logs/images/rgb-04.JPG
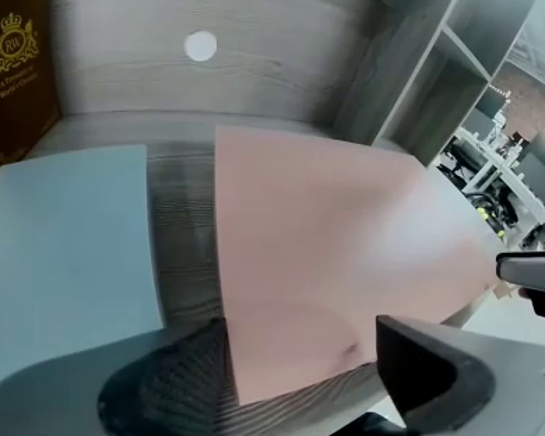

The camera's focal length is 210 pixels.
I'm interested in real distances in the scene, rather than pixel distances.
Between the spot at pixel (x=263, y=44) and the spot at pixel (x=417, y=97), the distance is 0.42 meters.
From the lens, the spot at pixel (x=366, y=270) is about 0.11 meters away.
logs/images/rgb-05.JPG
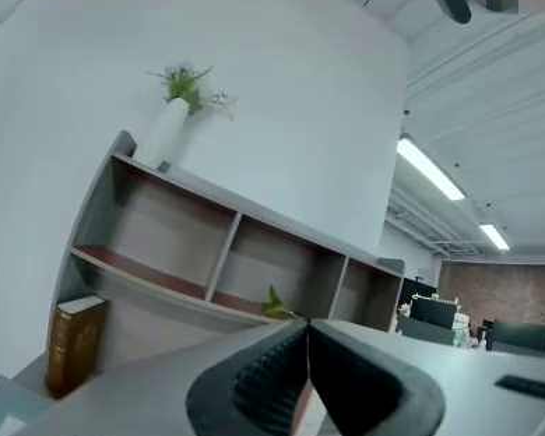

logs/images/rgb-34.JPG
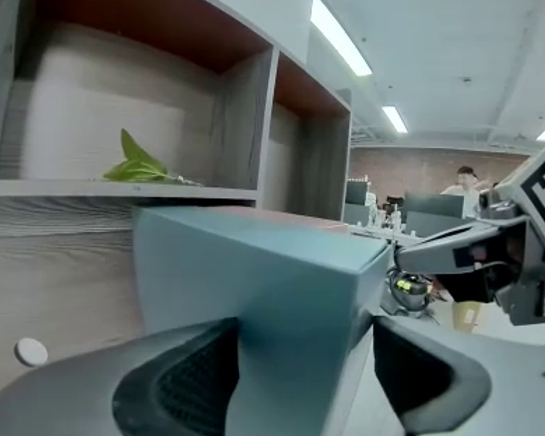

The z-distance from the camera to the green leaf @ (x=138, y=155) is 0.22 meters.
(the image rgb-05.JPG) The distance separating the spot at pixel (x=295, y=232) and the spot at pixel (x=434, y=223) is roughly 4.02 meters.
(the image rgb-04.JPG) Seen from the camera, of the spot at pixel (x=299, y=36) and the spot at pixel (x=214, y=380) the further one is the spot at pixel (x=299, y=36).
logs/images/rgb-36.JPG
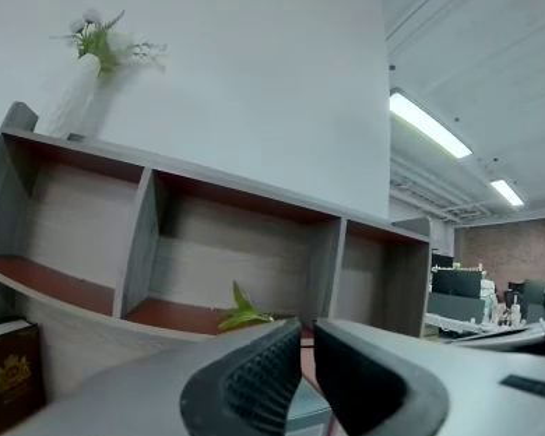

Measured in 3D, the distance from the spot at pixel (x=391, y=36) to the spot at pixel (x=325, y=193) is 1.68 meters.
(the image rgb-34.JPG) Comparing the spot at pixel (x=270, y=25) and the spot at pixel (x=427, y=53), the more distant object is the spot at pixel (x=427, y=53).
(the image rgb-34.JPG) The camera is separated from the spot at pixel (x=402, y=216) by 1.97 meters.
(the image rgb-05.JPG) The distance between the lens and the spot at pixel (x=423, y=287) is 3.65 meters.
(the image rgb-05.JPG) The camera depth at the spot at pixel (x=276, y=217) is 0.61 meters.
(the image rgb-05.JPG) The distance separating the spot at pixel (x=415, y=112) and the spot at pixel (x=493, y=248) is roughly 4.01 meters.
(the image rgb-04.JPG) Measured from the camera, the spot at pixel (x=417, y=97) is 0.42 meters away.
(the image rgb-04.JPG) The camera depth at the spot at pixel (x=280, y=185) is 0.14 meters.
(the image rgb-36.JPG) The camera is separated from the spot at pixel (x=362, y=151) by 0.55 meters.
